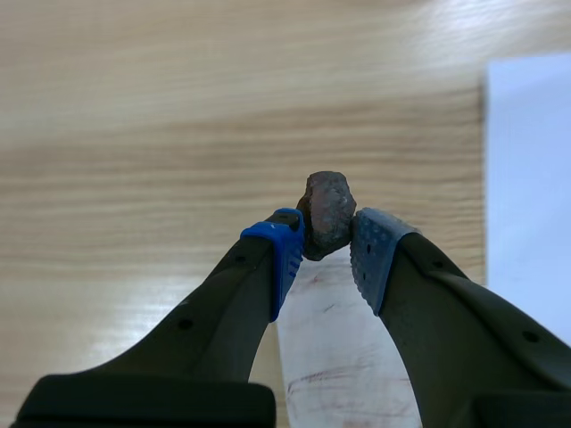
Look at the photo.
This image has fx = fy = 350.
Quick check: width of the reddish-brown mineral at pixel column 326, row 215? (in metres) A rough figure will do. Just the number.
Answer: 0.02
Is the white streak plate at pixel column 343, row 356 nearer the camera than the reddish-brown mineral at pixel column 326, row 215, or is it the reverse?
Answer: reddish-brown mineral
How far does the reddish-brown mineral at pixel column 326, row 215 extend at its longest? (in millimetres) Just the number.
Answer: 34
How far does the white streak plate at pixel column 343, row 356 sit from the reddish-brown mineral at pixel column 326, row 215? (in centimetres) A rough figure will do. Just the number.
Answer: 7
